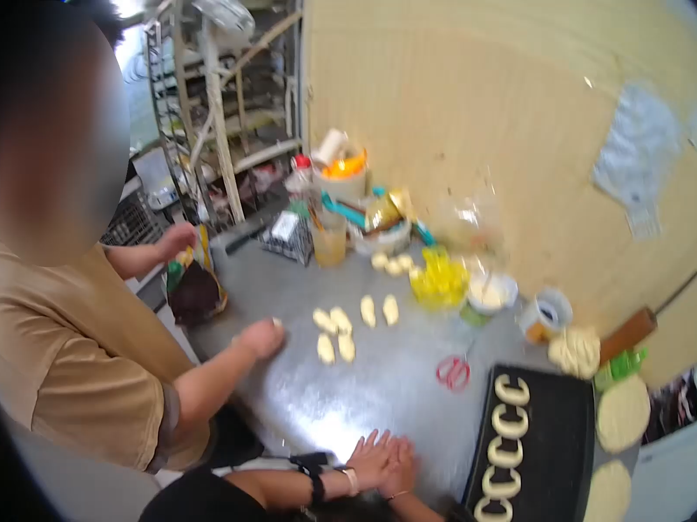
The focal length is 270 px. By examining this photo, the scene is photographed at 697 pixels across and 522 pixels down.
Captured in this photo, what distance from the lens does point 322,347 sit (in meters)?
0.661

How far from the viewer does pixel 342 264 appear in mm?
867

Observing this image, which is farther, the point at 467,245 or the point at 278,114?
the point at 278,114

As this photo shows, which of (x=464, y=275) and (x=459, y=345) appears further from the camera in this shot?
(x=464, y=275)

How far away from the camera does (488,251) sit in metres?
0.743

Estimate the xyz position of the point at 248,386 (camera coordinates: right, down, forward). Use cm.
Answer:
(-26.3, 31.6, 60.1)

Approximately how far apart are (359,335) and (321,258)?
0.285 metres

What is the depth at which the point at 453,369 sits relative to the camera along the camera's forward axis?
0.621 meters

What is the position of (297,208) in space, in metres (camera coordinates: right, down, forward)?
(-0.177, -0.180, 0.911)

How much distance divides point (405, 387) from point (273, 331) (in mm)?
348

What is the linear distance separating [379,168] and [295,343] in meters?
0.656

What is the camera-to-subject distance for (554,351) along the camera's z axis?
60.5 cm

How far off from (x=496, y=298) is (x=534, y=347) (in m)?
0.207

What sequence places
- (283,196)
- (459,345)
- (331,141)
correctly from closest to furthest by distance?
(459,345) < (331,141) < (283,196)

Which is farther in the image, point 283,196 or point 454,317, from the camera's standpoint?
point 283,196

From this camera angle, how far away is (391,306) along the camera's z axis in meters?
0.745

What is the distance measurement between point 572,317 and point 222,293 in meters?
1.082

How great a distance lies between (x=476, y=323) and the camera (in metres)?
0.710

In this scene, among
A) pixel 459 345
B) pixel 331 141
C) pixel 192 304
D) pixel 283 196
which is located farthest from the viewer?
pixel 283 196

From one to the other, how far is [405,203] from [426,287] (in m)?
0.295

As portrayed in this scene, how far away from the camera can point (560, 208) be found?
560 millimetres

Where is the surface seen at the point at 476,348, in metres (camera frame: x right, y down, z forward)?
(0.354, 0.249, 0.665)

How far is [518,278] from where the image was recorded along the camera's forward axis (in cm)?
73.4
